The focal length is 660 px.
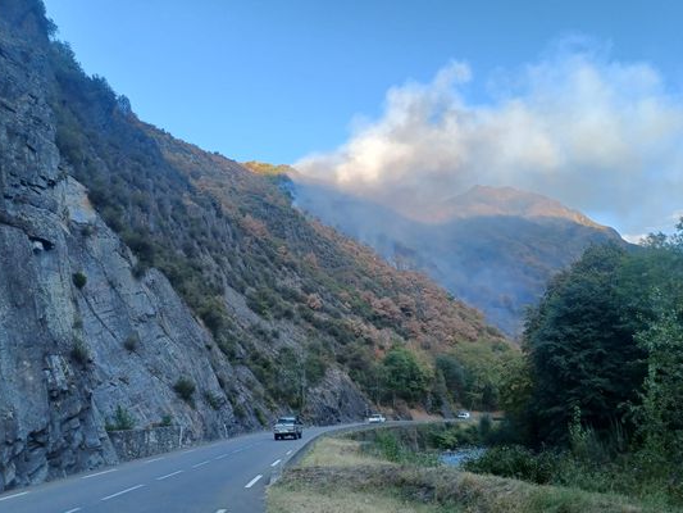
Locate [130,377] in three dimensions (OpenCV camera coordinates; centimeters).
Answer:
(-1095, 627, 3439)

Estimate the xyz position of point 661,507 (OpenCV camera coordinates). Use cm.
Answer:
(495, 387, 1015)

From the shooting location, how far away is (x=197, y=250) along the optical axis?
222 feet

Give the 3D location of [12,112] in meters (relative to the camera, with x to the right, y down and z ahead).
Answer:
(-13.82, -6.05, 27.93)

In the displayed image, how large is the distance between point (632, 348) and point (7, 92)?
31282mm

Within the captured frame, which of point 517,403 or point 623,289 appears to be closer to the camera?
point 623,289

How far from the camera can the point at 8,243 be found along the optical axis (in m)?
22.1

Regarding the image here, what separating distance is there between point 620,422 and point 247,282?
179 ft

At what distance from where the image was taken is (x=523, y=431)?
38307mm

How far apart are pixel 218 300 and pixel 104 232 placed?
75.3 feet

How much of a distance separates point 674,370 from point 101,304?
28916 millimetres

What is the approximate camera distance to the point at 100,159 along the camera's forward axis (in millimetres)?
56670

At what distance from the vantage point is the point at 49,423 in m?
20.6

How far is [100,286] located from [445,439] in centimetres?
3539

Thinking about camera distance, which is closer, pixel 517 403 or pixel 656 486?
pixel 656 486

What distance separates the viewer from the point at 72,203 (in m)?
40.0

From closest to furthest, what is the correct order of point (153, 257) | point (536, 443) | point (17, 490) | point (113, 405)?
point (17, 490) < point (113, 405) < point (536, 443) < point (153, 257)

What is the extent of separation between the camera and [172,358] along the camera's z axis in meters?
41.2

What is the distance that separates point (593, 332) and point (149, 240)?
30.0m

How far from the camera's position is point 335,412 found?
7345 cm

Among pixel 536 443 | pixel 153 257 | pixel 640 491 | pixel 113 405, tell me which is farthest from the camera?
pixel 153 257

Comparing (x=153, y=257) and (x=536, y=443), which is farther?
(x=153, y=257)

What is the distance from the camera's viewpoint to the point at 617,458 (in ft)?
70.5
